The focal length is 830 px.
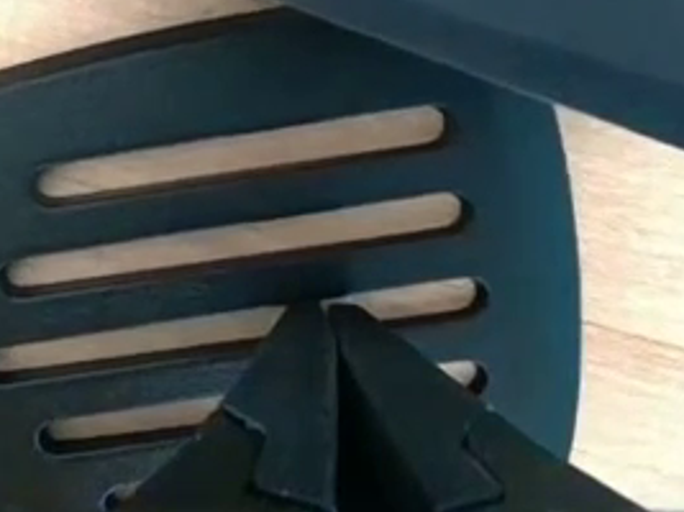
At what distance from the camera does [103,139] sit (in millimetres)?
92

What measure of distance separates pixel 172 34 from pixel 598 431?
0.075 meters

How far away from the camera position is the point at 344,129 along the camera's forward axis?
9.8cm

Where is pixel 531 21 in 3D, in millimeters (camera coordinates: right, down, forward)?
(15, -19, 68)

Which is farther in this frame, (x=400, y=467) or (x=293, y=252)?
(x=293, y=252)

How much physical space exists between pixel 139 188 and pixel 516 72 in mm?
46

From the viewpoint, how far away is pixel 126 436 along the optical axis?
0.109 m

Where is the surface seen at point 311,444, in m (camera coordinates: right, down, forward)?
(-0.003, 0.015, 0.070)

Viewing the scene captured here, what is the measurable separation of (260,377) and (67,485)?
0.043 meters

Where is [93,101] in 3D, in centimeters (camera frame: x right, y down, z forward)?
(-2.8, -1.7, 9.0)

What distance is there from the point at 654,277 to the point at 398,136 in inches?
1.48

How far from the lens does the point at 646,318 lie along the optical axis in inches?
4.35

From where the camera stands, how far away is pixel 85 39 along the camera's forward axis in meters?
0.091

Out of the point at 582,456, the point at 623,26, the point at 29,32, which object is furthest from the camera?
the point at 582,456

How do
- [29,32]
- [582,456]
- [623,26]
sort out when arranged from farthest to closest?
[582,456] → [29,32] → [623,26]

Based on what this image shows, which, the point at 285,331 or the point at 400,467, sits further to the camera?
the point at 285,331

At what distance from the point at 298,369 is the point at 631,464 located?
0.184ft

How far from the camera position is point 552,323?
4.26 inches

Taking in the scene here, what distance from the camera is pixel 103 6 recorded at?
9.1cm

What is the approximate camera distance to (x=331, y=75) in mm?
92

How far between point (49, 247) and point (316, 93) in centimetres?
3.6

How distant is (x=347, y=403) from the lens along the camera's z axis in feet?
0.286

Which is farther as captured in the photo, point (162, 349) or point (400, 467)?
point (162, 349)
